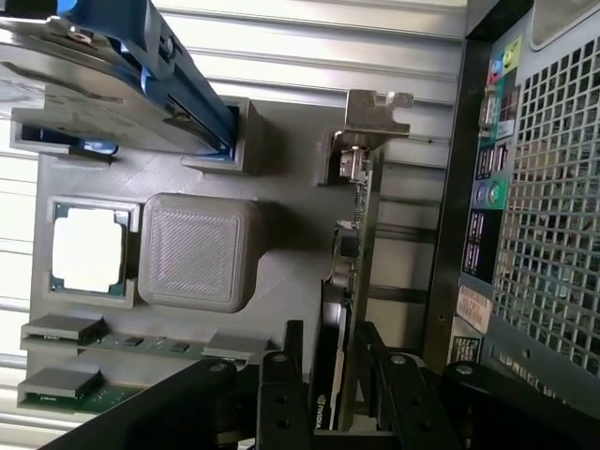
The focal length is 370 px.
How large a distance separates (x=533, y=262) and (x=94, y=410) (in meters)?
0.248

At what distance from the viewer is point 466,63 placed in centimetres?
20.9

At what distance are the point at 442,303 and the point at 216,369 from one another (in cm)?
16.2

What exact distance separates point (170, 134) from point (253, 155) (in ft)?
0.184

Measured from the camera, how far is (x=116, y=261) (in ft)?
0.730

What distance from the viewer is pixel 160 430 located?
0.081 m

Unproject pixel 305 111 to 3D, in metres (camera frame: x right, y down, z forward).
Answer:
(0.004, -0.073, 0.229)

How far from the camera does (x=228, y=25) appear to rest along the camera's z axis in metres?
0.234

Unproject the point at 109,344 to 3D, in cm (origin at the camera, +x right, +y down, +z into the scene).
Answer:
(-11.4, 6.9, 22.0)

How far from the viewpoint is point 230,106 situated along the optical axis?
0.628ft

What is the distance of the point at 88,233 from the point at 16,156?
0.081m

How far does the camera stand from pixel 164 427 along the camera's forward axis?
3.24 inches

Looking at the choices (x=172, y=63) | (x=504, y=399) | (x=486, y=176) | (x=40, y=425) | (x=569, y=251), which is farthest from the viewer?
(x=40, y=425)

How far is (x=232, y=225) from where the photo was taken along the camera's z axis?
91 mm

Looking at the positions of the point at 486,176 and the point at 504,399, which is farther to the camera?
the point at 486,176

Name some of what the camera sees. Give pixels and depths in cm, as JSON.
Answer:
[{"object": "processor chip", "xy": [90, 247], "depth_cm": 22.2}, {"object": "grey parts tray", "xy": [291, 159], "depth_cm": 23.0}, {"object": "gpu", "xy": [354, 246], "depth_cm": 15.6}]

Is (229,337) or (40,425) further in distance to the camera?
(40,425)

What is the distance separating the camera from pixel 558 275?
133 millimetres
